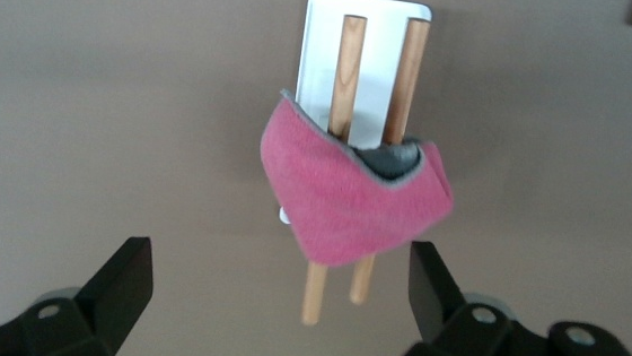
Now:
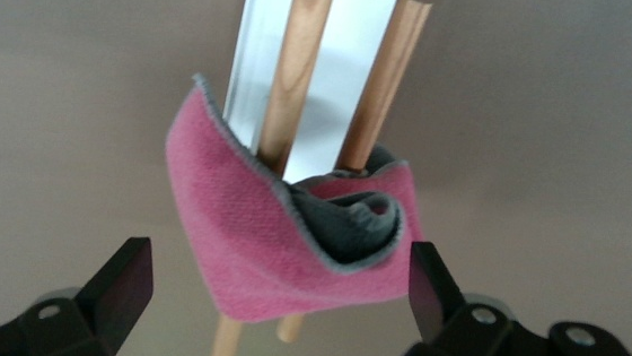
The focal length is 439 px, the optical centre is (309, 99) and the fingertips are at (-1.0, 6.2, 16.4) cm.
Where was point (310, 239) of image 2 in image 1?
[368, 170]
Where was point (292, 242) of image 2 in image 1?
[357, 177]
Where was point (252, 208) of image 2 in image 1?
[329, 163]
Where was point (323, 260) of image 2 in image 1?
[377, 181]
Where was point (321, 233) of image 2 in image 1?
[374, 166]
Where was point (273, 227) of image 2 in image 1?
[344, 172]
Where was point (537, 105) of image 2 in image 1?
[531, 101]
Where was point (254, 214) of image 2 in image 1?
[331, 166]
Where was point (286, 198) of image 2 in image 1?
[350, 153]
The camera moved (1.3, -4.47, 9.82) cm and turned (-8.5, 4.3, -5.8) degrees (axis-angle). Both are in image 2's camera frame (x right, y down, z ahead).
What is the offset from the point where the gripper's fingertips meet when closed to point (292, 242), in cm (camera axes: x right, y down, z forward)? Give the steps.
Same point in image 1: (357, 177)
Lens distortion: small
Without the rotation = (357, 177) rotated by (8.5, -4.3, 5.8) degrees = (319, 114)
Parallax in y = 114 - 242 = -128 px
Pixels from centre = 114 - 99 = 15 px
Depth = (focal length * move down - pixels from centre * move ahead) / parallax = (439 * (-4.47) - 15 * 9.82) / (-128) = (-1962.33 - 147.3) / (-128) = -2109.63 / (-128) = 16.5 cm
Right of the camera = (x - centre x) * depth / focal length = (292 - 309) * 16.5 / 439 = -0.6 cm
Down from the camera = (y - centre y) * depth / focal length = (242 - 99) * 16.5 / 439 = 5.4 cm
Offset = (right, down, depth) - fingertips = (-0.6, 5.4, 16.5) - (-1.0, 6.2, 16.4) = (0.4, -0.8, 0.1) cm
If I closed now, would that point be between the fingertips? yes
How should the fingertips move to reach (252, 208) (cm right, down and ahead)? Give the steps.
Same point in image 1: (329, 163)
Lens distortion: small
Without the rotation = (329, 163) rotated by (8.5, -4.3, 5.8) degrees = (293, 98)
Parallax in y = 98 - 208 = -110 px
Pixels from centre = 98 - 99 = -1 px
Depth = (focal length * move down - pixels from centre * move ahead) / parallax = (439 * (-4.47) - (-1) * 9.82) / (-110) = (-1962.33 - (-9.82)) / (-110) = -1952.51 / (-110) = 17.8 cm
Right of the camera = (x - centre x) * depth / focal length = (252 - 309) * 17.8 / 439 = -2.3 cm
Down from the camera = (y - centre y) * depth / focal length = (208 - 99) * 17.8 / 439 = 4.4 cm
Offset = (right, down, depth) - fingertips = (-2.3, 4.4, 17.8) - (-1.0, 6.2, 16.4) = (-1.3, -1.8, 1.4) cm
If I closed now, would that point be between the fingertips? maybe
